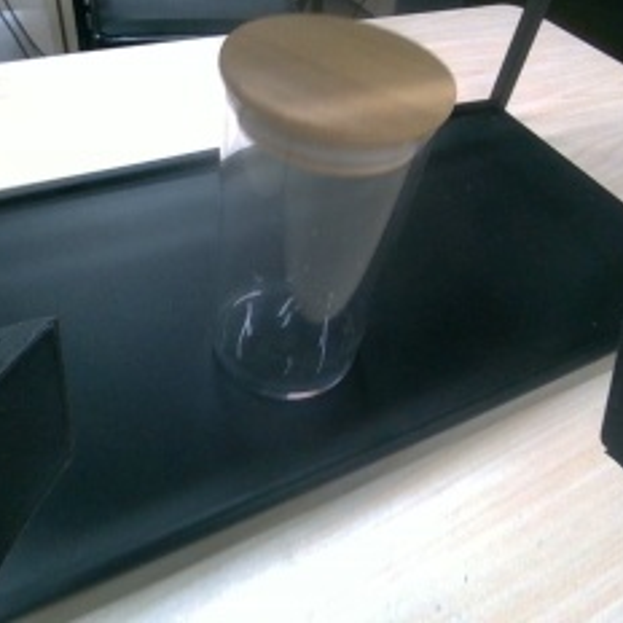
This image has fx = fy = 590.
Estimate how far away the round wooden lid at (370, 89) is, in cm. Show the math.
Physical size ≈ 6.4 cm
Edge pixels: (221, 64), (452, 103)
Apparent size = √((452 − 221)² + (103 − 64)²) = 234 px
Distance = focal length × physical size ÷ apparent size = 590 × 6.4 ÷ 234 = 16.1 cm
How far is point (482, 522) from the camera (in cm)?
22.3
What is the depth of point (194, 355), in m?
0.250
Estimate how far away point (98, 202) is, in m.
0.306
